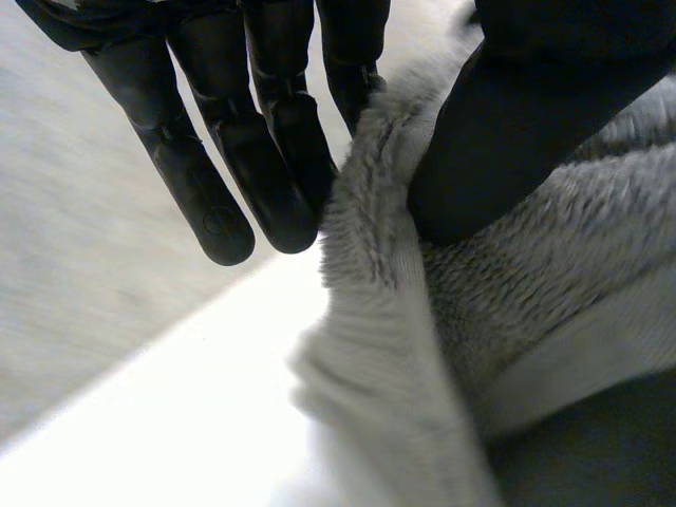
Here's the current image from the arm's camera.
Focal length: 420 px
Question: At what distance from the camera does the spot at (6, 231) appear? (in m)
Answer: 0.479 metres

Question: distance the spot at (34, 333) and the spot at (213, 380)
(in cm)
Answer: 27.5 centimetres

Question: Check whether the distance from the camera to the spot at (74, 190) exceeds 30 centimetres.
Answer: yes

